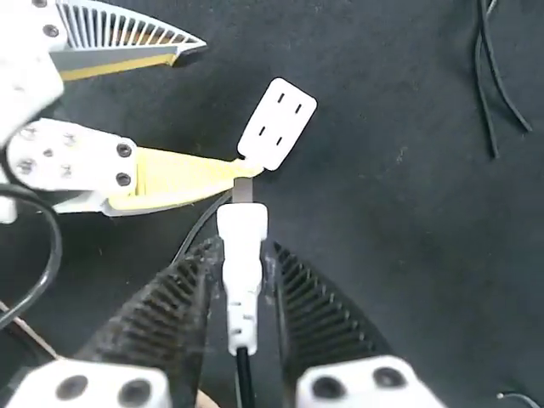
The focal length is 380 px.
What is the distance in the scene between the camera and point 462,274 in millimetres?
281

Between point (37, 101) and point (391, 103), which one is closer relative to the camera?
point (37, 101)

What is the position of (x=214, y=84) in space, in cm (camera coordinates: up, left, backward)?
(7.2, 3.2, -24.0)

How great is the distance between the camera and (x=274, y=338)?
0.932ft

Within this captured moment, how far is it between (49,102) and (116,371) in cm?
8.9

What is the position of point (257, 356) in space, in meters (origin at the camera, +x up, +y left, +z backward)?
(-0.116, 0.007, -0.288)

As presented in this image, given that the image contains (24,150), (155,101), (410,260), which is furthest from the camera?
(410,260)

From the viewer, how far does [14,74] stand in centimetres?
11.4

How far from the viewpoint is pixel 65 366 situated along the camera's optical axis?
0.077m

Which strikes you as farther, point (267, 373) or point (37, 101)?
point (267, 373)

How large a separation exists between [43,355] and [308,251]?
0.657 feet

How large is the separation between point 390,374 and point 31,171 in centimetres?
11.3

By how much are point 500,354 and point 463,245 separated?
0.099 meters

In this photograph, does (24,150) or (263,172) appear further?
(263,172)

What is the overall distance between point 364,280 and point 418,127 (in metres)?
0.111

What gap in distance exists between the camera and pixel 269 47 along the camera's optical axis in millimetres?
238

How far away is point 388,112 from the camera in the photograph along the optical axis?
25.1 cm

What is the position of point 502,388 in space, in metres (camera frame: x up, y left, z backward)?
(-0.149, -0.187, -0.306)

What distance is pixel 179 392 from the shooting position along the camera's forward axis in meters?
0.081

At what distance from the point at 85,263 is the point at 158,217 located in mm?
59

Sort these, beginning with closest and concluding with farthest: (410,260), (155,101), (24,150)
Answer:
(24,150)
(155,101)
(410,260)

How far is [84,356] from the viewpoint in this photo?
8.2 cm

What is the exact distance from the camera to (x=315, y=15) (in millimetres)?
235
